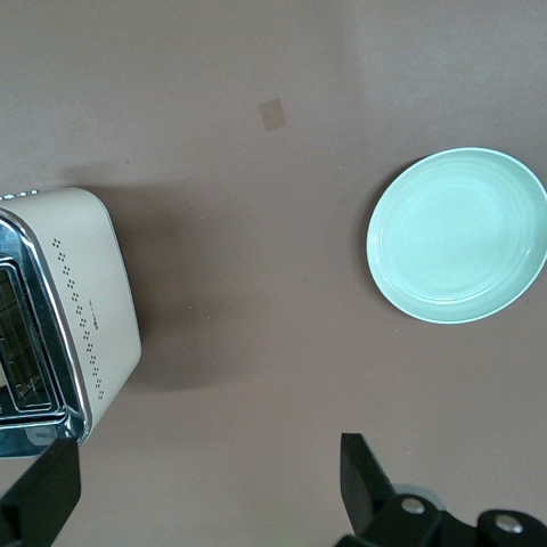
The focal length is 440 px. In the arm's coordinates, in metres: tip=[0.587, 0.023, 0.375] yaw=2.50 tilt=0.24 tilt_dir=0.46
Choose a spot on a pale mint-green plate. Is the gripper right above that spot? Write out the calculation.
Pale mint-green plate: pixel (458, 239)
Going straight down, the gripper lands at: (267, 233)
Offset right in the image ~ 0.220 m
Offset up in the image ~ -0.005 m
Image right, in the arm's axes = (cos(yaw), sin(yaw)) = (cos(2.50), sin(2.50)) = (-0.801, 0.598)
Image up, in the arm's axes = (-sin(yaw), cos(yaw)) = (-0.598, -0.801)
Move = offset right * image right + offset up * image up = 0.220 * (-0.801, 0.598) + (-0.005) * (-0.598, -0.801) = (-0.173, 0.136) m
New position = tip + move = (0.587, 0.023) + (-0.173, 0.136) = (0.414, 0.159) m
Length of the move = sqrt((-0.173)**2 + 0.136**2) = 0.220 m
Lined up (within 0.02 m)? 0.220 >= 0.02, so no
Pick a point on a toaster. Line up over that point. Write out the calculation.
Toaster: pixel (33, 255)
Going straight down, the gripper lands at: (267, 233)
Offset right in the image ~ -0.187 m
Offset up in the image ~ 0.018 m, after correcting for the viewing angle (in raw pixels, the point is below the landing spot)
Image right, in the arm's axes = (cos(yaw), sin(yaw)) = (cos(2.50), sin(2.50)) = (-0.801, 0.598)
Image up, in the arm's axes = (-sin(yaw), cos(yaw)) = (-0.598, -0.801)
Move = offset right * image right + offset up * image up = -0.187 * (-0.801, 0.598) + 0.018 * (-0.598, -0.801) = (0.139, -0.126) m
New position = tip + move = (0.587, 0.023) + (0.139, -0.126) = (0.726, -0.103) m
Length of the move = sqrt(0.139**2 + (-0.126)**2) = 0.188 m
Lined up before the move (within 0.02 m)? 0.188 >= 0.02, so no
